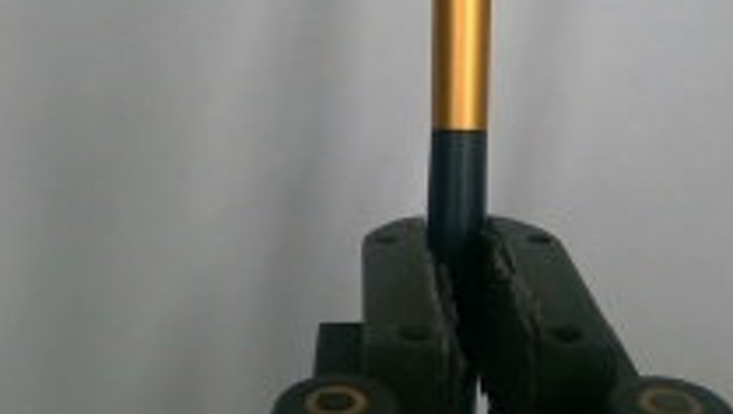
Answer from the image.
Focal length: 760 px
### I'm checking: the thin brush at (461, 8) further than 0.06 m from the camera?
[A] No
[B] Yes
B

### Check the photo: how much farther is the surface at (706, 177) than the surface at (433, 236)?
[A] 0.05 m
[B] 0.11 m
A

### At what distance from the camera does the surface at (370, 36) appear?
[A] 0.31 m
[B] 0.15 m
B

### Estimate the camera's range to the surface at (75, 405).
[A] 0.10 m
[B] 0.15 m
B

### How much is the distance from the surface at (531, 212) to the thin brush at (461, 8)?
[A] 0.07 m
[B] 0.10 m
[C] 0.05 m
A

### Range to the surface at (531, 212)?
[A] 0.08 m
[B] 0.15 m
B

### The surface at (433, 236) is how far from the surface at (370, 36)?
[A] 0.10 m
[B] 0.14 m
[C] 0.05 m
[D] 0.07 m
D

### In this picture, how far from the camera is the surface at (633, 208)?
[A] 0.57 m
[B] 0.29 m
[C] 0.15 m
C

